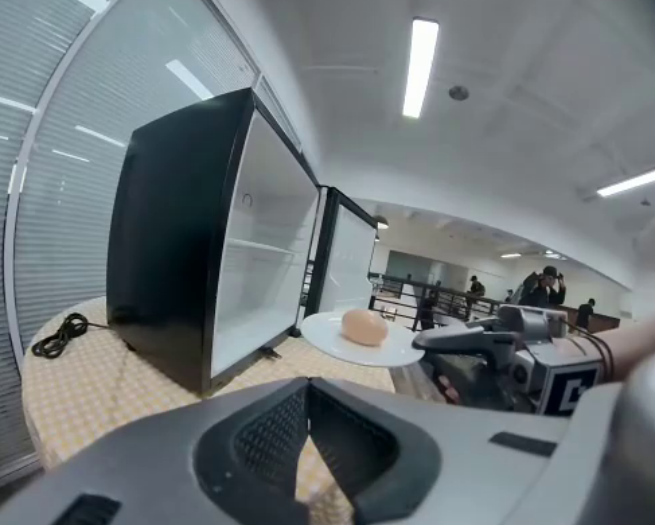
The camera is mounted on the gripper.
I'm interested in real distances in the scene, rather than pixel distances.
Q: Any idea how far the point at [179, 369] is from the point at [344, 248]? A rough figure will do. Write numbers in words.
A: Sixty centimetres.
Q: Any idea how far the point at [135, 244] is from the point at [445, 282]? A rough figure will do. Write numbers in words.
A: Four hundred sixty centimetres.
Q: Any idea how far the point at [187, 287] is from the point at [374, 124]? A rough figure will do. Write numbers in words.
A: Three hundred eighty-seven centimetres.
